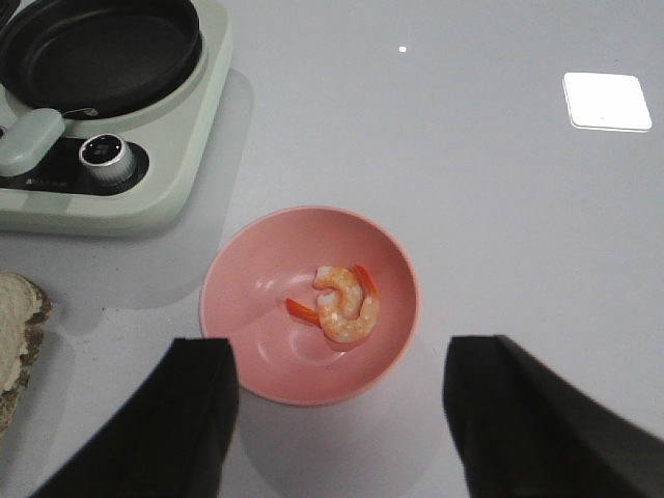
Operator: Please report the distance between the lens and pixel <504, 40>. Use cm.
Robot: approx. 53.4 cm
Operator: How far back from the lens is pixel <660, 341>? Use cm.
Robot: approx. 35.3 cm
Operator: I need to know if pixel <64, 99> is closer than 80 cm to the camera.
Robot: yes
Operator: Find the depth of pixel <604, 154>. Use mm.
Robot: approx. 446 mm
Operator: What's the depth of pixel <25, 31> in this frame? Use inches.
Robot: approx. 17.3 in
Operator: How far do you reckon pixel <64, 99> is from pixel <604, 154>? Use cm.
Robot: approx. 45.1 cm
